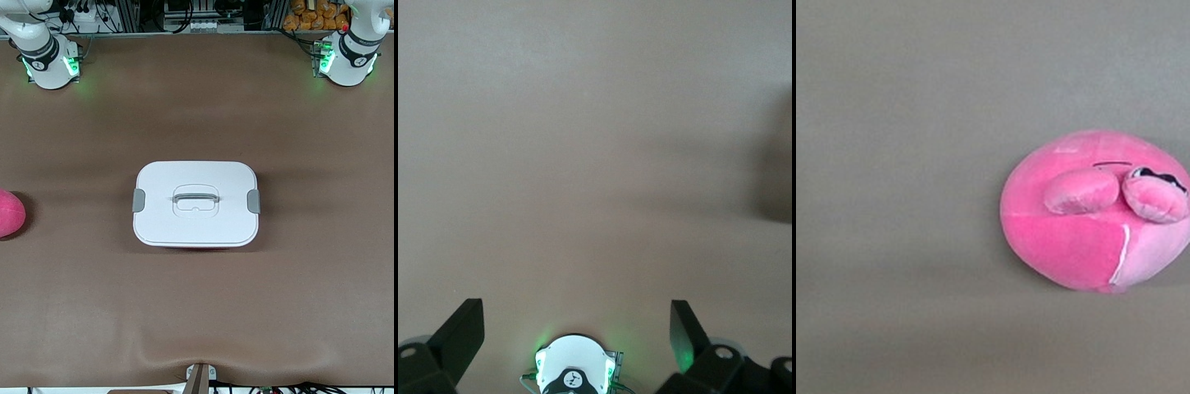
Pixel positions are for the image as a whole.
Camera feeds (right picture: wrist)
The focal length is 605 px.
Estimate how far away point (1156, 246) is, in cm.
52.9
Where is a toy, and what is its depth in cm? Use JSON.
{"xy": [1099, 212], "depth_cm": 50.0}
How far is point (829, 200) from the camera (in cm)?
65.4
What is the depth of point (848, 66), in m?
0.634
